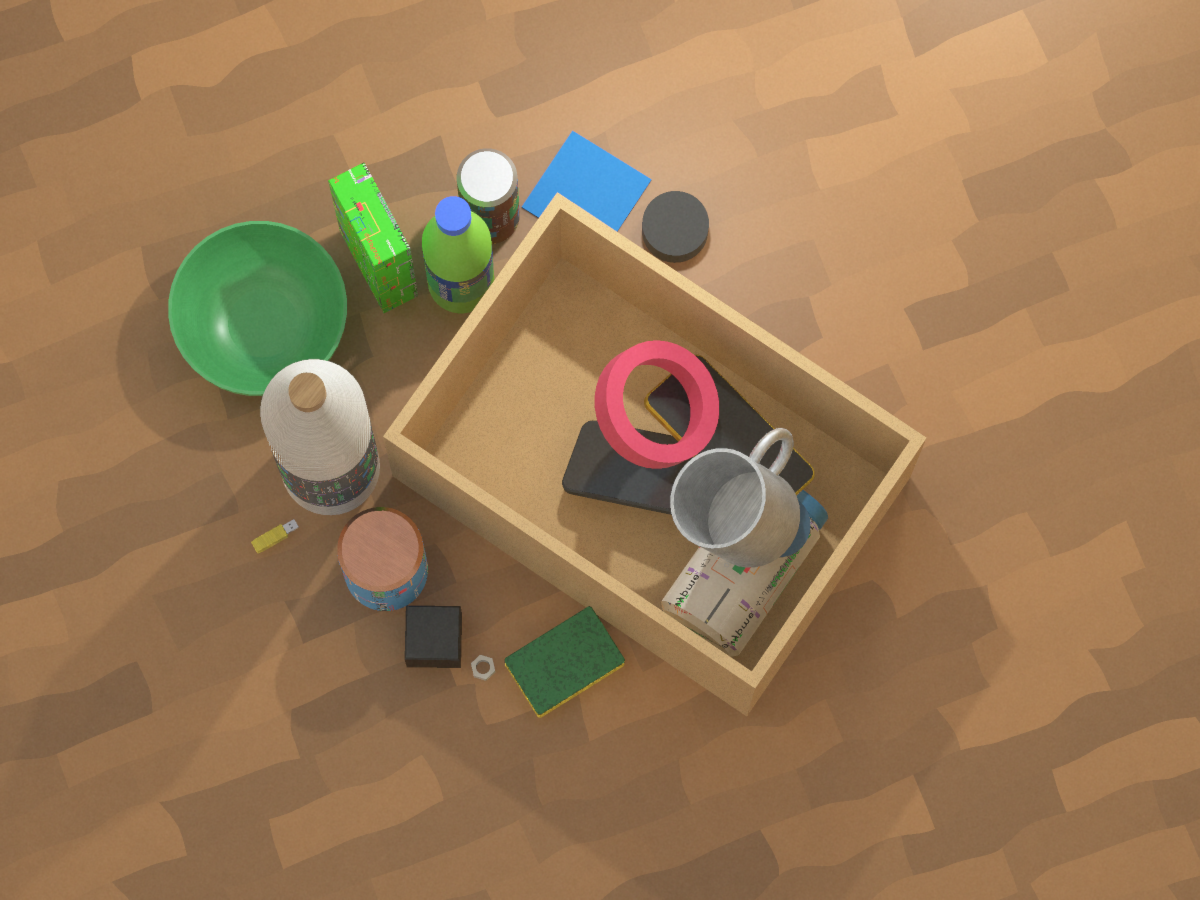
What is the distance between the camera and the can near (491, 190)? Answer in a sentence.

It's about 3.44 m away.

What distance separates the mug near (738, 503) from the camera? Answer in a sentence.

It's about 3.39 m away.

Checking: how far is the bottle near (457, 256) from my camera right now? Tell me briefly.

3.39 m.

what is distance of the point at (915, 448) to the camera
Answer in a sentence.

The point at (915, 448) sits about 3.36 m away.

